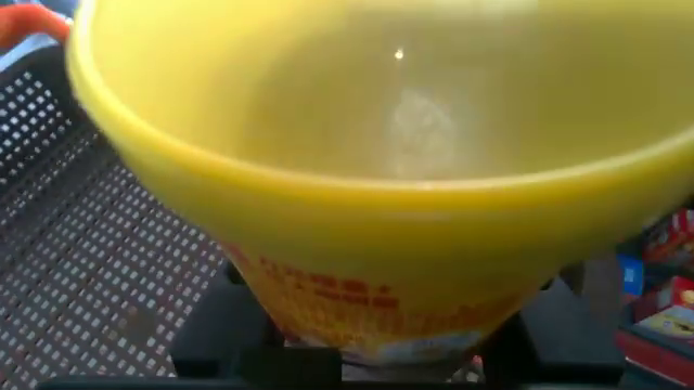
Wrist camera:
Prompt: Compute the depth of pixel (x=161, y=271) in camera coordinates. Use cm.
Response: 29.0

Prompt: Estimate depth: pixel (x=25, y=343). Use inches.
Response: 10.7

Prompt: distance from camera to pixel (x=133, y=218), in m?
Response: 0.309

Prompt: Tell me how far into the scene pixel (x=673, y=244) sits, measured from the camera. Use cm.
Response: 45.7

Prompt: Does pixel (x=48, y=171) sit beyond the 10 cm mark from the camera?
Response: yes

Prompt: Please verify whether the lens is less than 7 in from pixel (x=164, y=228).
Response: no

